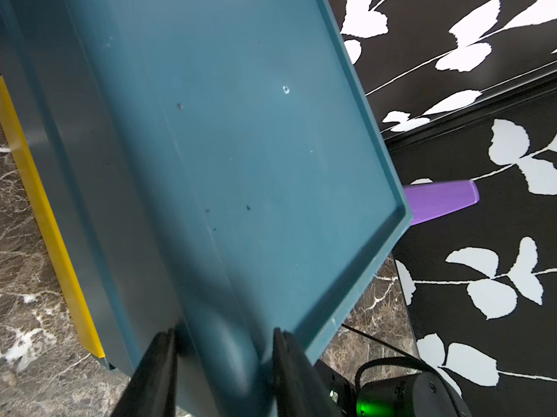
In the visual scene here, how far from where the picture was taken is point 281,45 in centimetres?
15.6

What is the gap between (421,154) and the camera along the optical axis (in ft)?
2.506

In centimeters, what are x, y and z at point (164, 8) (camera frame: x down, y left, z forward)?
(-7.3, 4.5, 9.9)

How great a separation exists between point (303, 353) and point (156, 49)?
106 mm

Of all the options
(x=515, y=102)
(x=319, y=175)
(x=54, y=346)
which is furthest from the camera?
(x=515, y=102)

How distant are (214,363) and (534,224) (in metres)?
0.758

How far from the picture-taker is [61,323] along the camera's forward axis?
0.223 meters

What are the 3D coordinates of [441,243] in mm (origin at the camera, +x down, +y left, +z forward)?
(72, -372, 747)

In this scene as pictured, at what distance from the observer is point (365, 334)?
1.813 feet

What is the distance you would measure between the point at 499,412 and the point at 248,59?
33.71 inches

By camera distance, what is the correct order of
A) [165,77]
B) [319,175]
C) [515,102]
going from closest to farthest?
[165,77] → [319,175] → [515,102]

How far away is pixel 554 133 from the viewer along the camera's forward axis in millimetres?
622

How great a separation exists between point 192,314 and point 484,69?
630mm

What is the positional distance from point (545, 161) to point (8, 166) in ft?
2.802

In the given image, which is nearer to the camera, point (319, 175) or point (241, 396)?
point (241, 396)

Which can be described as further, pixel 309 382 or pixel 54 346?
pixel 54 346

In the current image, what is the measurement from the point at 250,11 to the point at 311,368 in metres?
0.151

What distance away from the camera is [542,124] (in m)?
0.630

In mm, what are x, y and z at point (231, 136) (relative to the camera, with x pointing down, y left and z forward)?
(-28, 20, 113)

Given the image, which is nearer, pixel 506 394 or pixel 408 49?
pixel 408 49

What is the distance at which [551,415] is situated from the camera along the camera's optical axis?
2.134 ft

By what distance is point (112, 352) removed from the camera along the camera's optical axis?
0.159 m

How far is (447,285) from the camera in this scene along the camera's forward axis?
0.744 meters
